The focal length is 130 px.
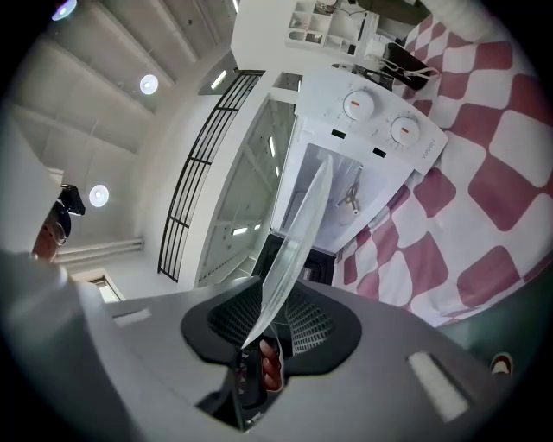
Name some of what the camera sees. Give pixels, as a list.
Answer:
- plate (297, 242)

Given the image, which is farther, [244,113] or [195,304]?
[244,113]

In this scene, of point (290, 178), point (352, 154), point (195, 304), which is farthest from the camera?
point (290, 178)

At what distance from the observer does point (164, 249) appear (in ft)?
9.165

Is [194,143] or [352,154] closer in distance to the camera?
[352,154]

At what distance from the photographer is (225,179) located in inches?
96.33

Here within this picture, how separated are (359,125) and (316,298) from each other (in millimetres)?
207

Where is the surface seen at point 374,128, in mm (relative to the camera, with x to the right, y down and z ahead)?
(132, -123, 131)

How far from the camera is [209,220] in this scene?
2522mm

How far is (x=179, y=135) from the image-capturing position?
256.9 centimetres

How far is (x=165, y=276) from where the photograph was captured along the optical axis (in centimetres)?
281.0

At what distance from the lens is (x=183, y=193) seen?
2681mm

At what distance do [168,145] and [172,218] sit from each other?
6.479ft

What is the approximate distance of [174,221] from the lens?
8.950 ft

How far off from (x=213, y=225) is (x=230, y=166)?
1.334 meters

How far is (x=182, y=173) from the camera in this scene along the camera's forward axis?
103.92 inches

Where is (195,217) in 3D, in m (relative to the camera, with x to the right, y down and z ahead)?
(-1.740, -0.017, 2.522)

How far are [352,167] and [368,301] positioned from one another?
18.55 inches
